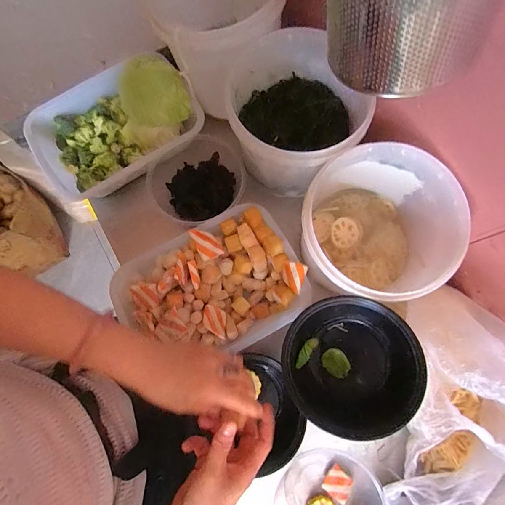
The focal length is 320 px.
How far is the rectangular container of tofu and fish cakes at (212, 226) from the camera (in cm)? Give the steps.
Opposite edges: (120, 323), (286, 237)
Physical size: about 30.9 cm
Size in pixels = sqrt((286 - 120)^2 + (323 - 237)^2) = 187 px
Depth = focal length * physical size / size in pixels = 320 * 30.9 / 187 = 52.9 cm
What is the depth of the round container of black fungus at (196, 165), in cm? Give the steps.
Opposite edges: (156, 204), (239, 158)
Physical size: about 17.4 cm
Size in pixels = sqrt((239 - 156)^2 + (204 - 158)^2) = 95 px
Depth = focal length * physical size / size in pixels = 320 * 17.4 / 95 = 58.6 cm
